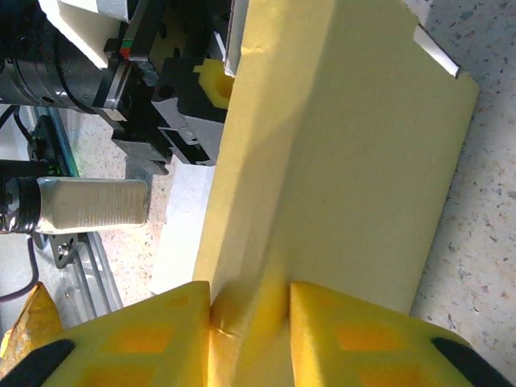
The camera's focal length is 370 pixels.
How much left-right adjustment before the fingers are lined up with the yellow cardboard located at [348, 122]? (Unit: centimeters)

For the yellow cardboard located at [348, 122]: 2.4 cm right.

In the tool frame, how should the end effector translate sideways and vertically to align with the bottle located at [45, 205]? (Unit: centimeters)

The sideways and vertical offset from the gripper's axis to the bottle located at [45, 205] is 14.8 cm left and 7.6 cm down.

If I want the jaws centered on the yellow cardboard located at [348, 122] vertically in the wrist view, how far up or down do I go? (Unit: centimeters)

A correction of 4.0 cm up.

